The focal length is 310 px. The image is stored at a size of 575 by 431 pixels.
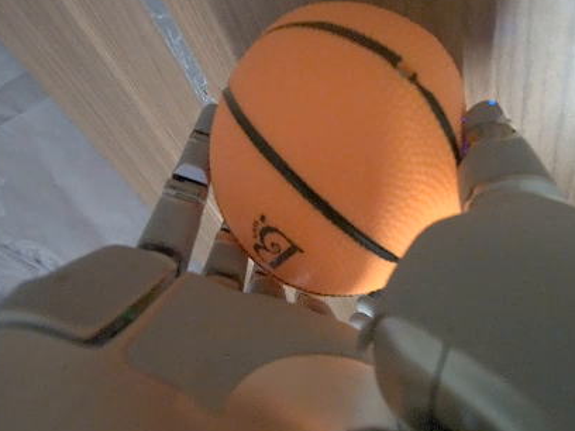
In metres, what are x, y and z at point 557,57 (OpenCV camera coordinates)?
(0.109, -0.059, 0.121)

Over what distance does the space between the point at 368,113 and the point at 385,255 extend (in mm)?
42

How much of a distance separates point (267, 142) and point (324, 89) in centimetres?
2.3

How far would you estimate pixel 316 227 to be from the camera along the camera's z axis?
0.101 meters

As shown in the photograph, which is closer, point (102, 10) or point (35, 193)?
point (102, 10)

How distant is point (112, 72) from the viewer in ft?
0.946

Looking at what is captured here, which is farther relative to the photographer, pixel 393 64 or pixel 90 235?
pixel 90 235

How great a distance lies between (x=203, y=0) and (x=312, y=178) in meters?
0.150

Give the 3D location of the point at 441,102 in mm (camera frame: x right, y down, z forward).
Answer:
(47, -32, 93)

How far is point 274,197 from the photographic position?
10.4cm

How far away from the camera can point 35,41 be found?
31.3 centimetres

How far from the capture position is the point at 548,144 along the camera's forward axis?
5.70 inches

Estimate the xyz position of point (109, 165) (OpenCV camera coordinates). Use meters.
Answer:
(-0.246, -0.064, 0.450)

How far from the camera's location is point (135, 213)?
48.5 centimetres

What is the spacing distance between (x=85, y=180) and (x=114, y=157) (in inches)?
1.98

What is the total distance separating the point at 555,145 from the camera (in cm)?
14.4

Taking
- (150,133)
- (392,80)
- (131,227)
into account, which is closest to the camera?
(392,80)

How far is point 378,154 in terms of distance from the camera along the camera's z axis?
9.2 cm

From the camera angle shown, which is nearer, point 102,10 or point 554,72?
point 554,72

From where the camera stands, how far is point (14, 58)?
0.365m

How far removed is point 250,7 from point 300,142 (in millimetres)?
119

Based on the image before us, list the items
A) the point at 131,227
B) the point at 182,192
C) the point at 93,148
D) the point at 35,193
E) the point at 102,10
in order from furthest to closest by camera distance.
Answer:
the point at 131,227 > the point at 93,148 > the point at 35,193 > the point at 102,10 > the point at 182,192

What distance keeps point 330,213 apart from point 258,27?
133 millimetres
